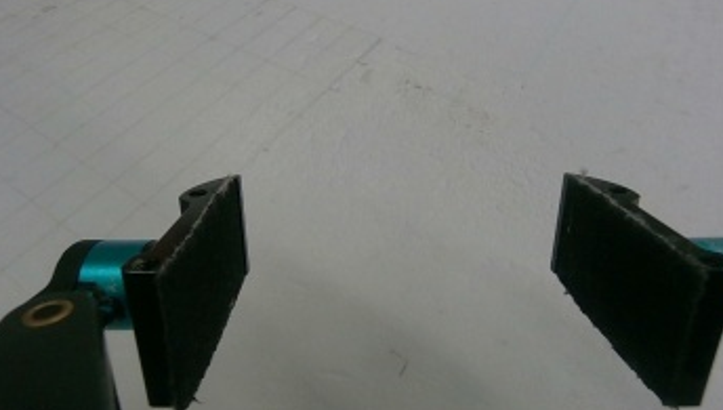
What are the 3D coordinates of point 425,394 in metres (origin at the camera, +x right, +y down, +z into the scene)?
(0.019, 0.055, 0.136)

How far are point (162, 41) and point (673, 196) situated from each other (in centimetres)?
25.2

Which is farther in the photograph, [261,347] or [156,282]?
[261,347]

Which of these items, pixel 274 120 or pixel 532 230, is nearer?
pixel 532 230

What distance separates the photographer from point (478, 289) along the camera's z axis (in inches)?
6.13

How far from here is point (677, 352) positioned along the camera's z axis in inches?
2.75

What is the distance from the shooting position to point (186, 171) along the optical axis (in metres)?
0.186

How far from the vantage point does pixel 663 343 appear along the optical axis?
0.073 m

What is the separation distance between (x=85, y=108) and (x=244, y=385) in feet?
0.511

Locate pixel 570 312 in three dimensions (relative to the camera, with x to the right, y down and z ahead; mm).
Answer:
(68, 35, 151)

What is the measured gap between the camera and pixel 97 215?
173mm

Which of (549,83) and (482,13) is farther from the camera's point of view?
(482,13)

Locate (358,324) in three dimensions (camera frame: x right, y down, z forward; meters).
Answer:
(-0.001, 0.038, 0.148)

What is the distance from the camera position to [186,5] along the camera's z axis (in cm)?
26.2

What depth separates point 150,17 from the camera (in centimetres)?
25.4

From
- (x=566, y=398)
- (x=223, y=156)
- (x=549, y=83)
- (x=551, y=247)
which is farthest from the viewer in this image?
(x=549, y=83)

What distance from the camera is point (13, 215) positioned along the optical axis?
17.3cm

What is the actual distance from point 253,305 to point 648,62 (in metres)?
0.223

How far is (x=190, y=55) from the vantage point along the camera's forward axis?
0.763 ft

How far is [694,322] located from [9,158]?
237mm

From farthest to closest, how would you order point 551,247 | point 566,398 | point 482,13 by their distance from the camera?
point 482,13 → point 551,247 → point 566,398

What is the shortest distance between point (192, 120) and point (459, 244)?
0.129 meters

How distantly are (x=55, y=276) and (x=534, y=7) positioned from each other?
26.8 cm
